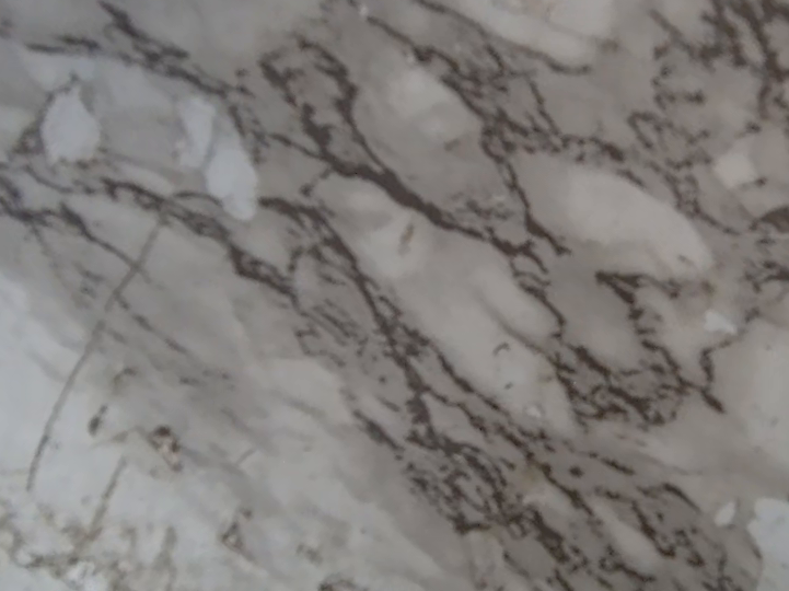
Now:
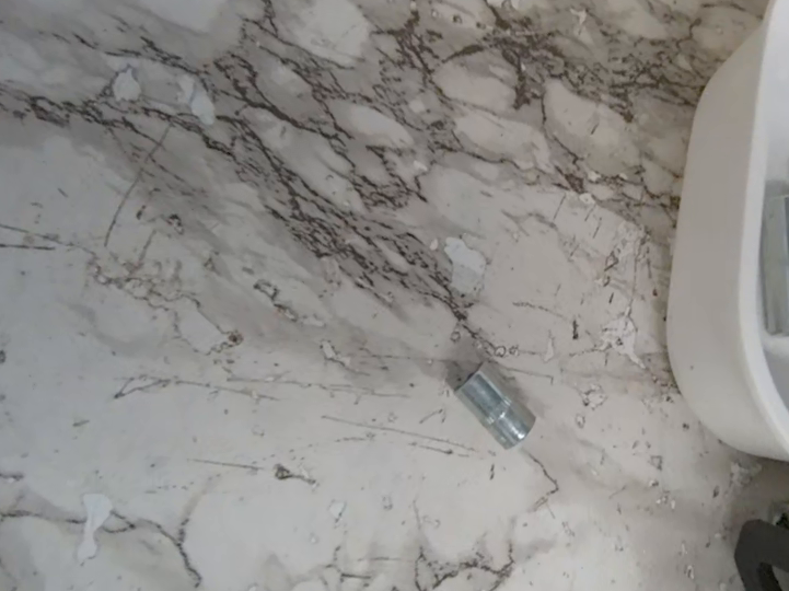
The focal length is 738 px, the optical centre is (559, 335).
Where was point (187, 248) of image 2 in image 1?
[189, 501]
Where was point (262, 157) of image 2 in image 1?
[355, 298]
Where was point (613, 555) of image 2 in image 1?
out of view
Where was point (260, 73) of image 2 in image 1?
[365, 90]
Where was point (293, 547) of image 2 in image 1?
out of view
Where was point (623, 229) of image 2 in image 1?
out of view
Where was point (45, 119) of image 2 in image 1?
out of view
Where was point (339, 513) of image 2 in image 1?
out of view
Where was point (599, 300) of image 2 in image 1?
out of view
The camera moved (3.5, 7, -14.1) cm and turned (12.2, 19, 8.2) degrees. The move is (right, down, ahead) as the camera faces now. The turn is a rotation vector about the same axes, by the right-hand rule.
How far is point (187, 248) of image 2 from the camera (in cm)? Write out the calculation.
In image 1: (189, 501)
Lens distortion: small, but non-square pixels can throw off triangulation
Estimated depth: about 21.0 cm
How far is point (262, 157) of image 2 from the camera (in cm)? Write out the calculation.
In image 1: (355, 298)
Lens distortion: small, but non-square pixels can throw off triangulation
Estimated depth: about 22.0 cm
